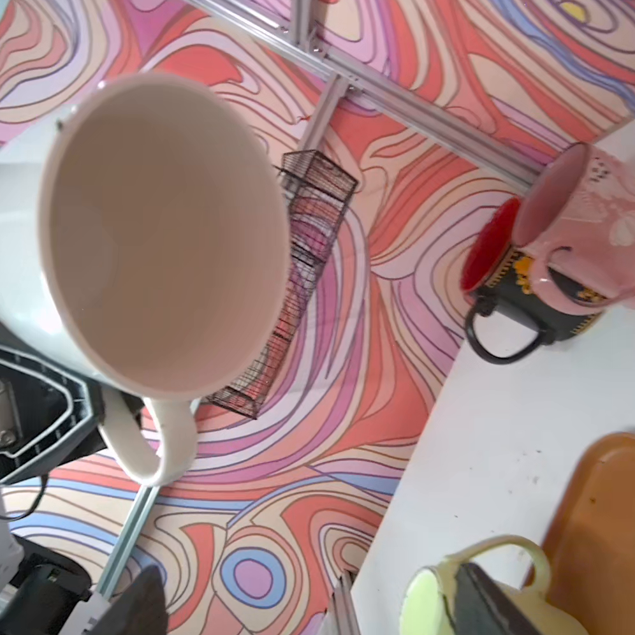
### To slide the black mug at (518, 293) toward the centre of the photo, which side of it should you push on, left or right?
Right.

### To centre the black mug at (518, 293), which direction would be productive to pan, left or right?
Right.

